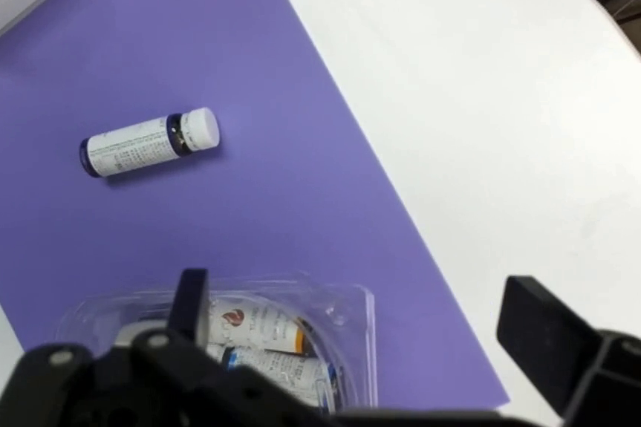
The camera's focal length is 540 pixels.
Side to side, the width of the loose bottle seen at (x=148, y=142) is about 2.4 cm.
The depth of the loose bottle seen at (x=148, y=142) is 29.7 cm.
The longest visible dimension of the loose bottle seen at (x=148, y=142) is 8.1 cm.
